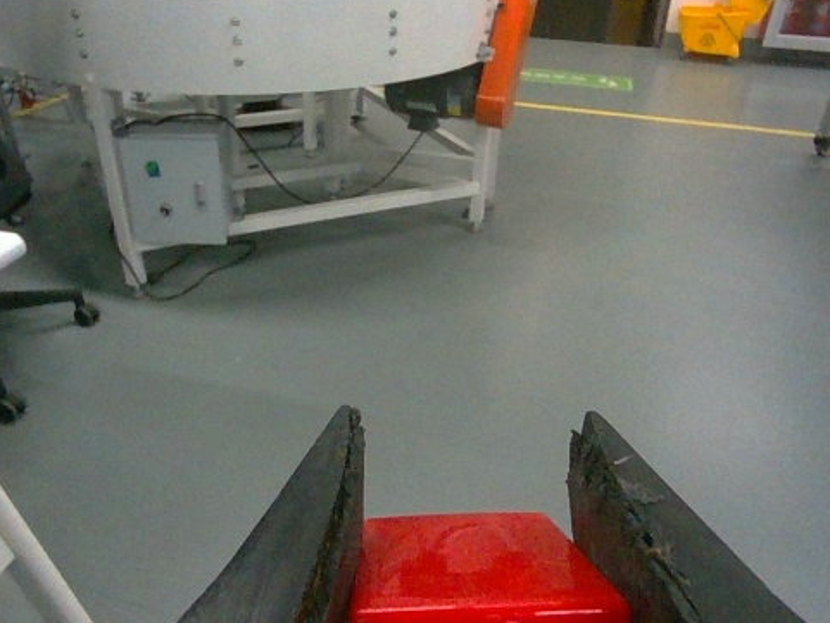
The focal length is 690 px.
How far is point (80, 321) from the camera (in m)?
1.91
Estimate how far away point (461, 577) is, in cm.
8.1
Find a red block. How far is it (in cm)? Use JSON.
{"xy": [478, 589], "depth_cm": 7.8}
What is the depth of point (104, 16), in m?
1.60
